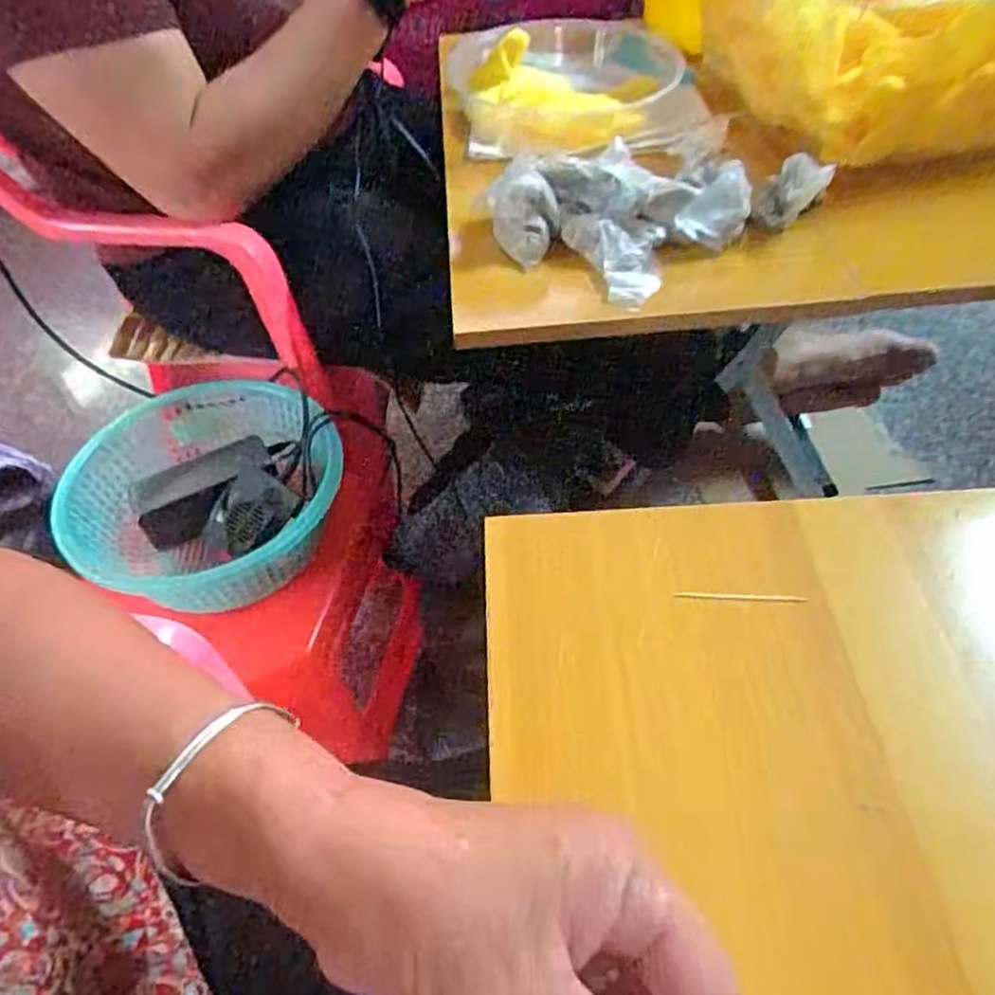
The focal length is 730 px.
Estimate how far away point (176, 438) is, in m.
0.628
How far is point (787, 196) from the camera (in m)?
0.539
